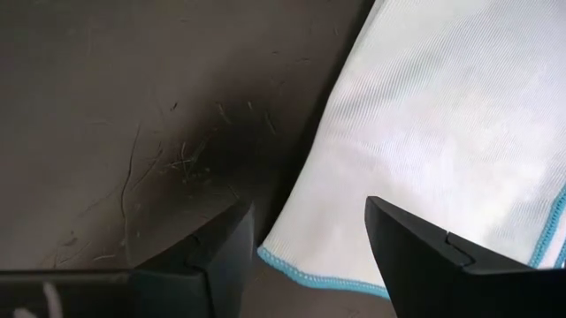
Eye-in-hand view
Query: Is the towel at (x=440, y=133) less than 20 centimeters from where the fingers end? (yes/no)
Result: yes
